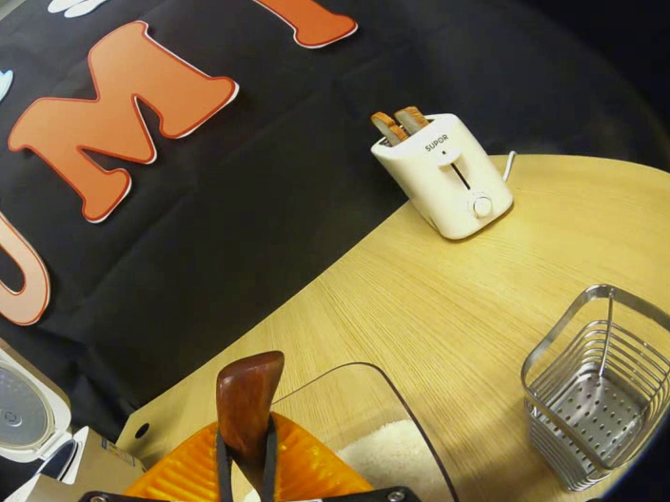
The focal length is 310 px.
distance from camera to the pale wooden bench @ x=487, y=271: 35.9 cm
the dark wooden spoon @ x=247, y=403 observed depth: 9.4 cm
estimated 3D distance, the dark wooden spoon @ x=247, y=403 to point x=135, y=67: 60.9 cm
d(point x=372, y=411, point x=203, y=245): 43.8 cm
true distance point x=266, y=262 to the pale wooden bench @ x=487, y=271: 40.5 cm
